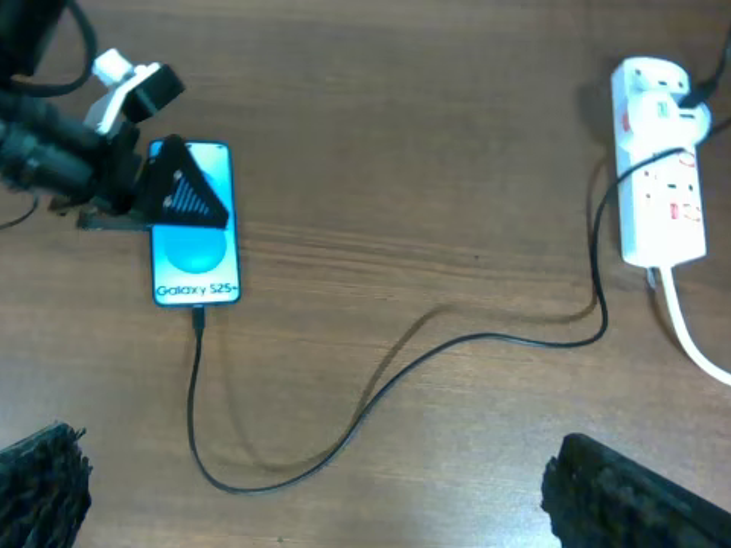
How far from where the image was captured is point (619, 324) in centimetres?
46.7

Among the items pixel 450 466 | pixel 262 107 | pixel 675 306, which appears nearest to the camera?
pixel 450 466

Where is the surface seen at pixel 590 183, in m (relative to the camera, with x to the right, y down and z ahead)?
(0.219, -0.089, 0.504)

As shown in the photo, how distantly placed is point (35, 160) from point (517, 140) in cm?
42.6

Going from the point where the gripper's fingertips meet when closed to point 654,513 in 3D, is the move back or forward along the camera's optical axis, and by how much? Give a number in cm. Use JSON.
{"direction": "back", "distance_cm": 2.3}

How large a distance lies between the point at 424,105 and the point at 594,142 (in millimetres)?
175

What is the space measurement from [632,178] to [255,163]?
14.11 inches

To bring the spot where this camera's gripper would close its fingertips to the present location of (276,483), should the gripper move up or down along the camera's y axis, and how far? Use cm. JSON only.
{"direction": "down", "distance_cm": 14.0}

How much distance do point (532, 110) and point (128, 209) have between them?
40.5cm

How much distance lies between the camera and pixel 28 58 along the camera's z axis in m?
0.287

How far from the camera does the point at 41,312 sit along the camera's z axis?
1.404 ft

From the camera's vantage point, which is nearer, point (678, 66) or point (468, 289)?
point (468, 289)

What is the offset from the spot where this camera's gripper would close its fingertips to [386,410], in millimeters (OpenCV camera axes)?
(26, 83, 336)

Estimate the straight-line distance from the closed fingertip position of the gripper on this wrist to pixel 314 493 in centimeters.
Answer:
34.9

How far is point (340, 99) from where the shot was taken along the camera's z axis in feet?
1.675

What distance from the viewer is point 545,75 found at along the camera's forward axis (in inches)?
21.07

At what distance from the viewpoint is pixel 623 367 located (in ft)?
1.498

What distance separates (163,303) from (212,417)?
4.29 inches

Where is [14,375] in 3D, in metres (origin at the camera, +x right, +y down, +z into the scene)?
(-0.313, 0.091, 0.412)

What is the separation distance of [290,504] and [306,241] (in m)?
0.230

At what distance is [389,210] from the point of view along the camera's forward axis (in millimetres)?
480

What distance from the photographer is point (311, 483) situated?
0.410 m

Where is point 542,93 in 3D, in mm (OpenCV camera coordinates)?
(183, -188, 529)

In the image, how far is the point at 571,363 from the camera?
0.454 meters

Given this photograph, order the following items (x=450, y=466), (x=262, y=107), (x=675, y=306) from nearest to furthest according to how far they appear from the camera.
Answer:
(x=450, y=466) → (x=675, y=306) → (x=262, y=107)

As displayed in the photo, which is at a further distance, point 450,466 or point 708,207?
point 708,207
